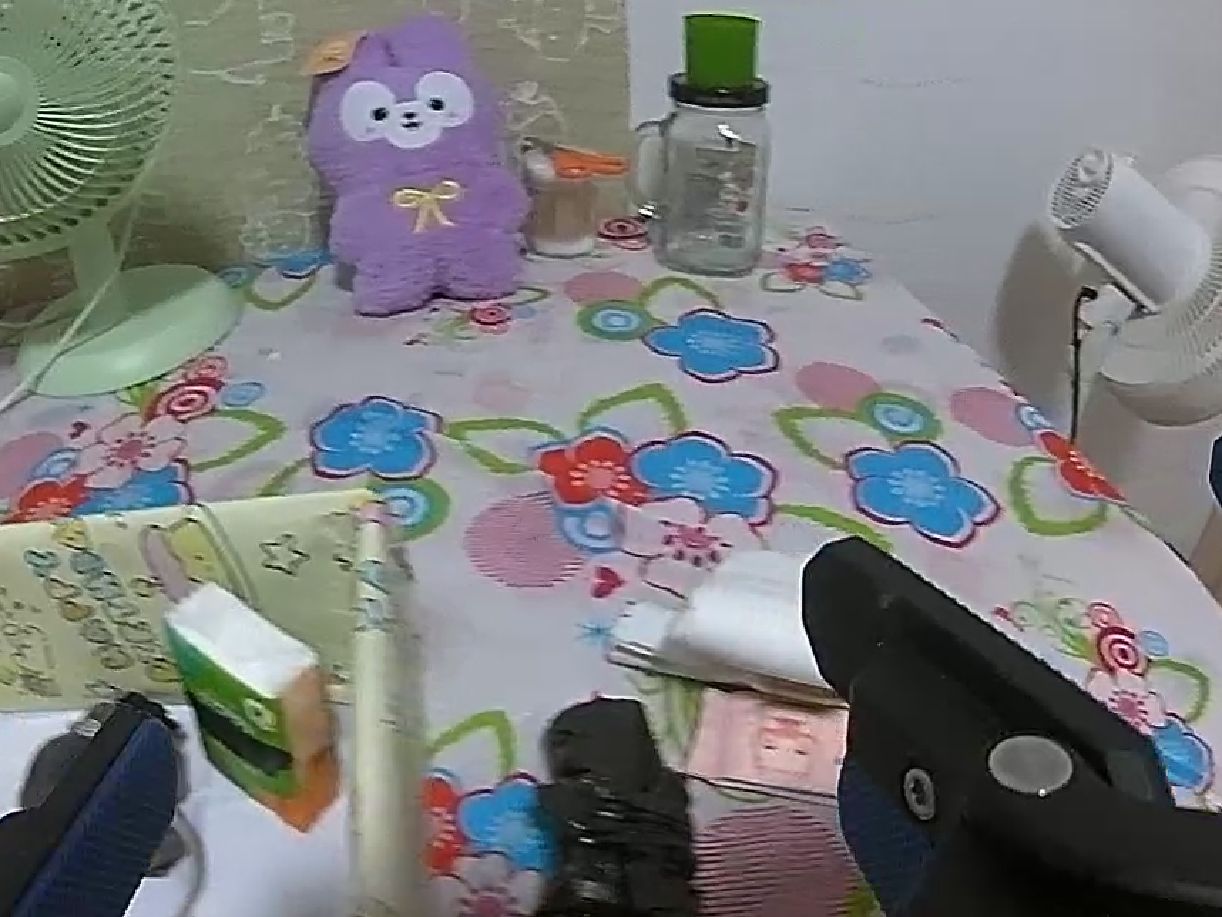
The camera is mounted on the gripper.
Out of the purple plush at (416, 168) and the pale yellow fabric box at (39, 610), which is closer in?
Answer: The pale yellow fabric box.
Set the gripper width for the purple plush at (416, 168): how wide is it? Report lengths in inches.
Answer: 5 inches.
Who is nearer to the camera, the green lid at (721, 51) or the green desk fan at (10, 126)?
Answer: The green desk fan.
